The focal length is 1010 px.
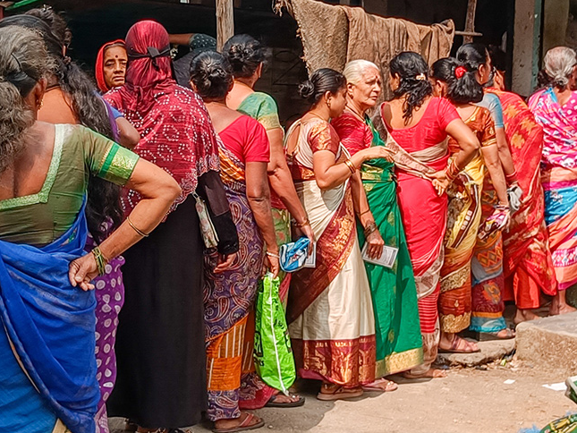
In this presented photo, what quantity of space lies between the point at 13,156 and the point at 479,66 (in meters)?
4.28

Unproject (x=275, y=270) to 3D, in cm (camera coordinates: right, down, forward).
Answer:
(-6, 27, 508)

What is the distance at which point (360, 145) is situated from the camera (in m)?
5.71

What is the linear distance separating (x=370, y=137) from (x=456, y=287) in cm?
130

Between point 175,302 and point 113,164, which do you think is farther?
point 175,302

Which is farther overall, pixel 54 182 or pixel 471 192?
pixel 471 192

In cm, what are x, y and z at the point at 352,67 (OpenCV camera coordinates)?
(36, -84, 565)

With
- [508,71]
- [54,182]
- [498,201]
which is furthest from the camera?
[508,71]

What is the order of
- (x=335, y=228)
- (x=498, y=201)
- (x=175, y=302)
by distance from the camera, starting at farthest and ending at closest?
(x=498, y=201)
(x=335, y=228)
(x=175, y=302)

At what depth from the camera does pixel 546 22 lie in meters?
8.79

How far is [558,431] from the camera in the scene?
3.52m

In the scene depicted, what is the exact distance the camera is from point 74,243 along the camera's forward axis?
313 centimetres

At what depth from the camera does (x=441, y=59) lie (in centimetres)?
673

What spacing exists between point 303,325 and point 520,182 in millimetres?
2113

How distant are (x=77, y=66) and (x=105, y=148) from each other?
26.2 inches

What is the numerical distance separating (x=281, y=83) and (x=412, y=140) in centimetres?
482

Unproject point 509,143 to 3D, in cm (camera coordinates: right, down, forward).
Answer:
(151, -50, 681)

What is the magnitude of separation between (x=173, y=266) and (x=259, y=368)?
0.89m

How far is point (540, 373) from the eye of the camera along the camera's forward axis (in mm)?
6101

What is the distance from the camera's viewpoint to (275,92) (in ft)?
35.1

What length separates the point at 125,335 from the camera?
4594 mm

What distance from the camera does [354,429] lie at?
5156mm

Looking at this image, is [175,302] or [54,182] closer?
[54,182]
